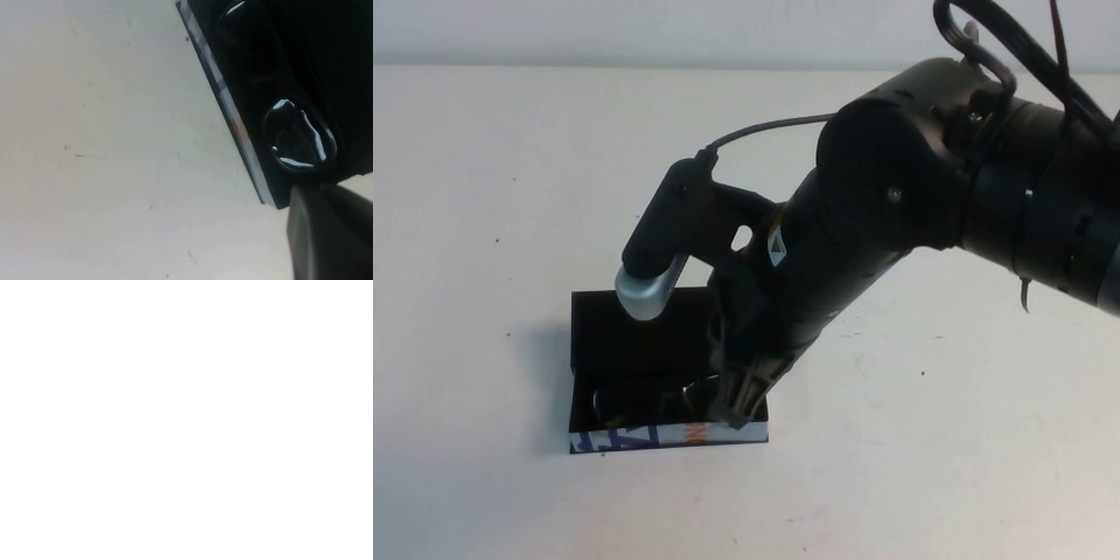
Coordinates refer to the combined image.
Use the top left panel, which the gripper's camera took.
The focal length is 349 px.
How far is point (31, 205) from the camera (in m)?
0.268
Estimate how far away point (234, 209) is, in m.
0.276
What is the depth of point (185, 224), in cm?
27.4
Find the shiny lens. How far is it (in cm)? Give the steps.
Position in the image: (300, 137)
Edge pixels: (274, 104), (319, 166)
Span in the image = √((319 - 274)² + (166 - 104)²) = 77 px
True span ≈ 5.2 cm
Depth = focal length × true span / span in the image = 349 × 5.2 / 77 = 23.6 cm
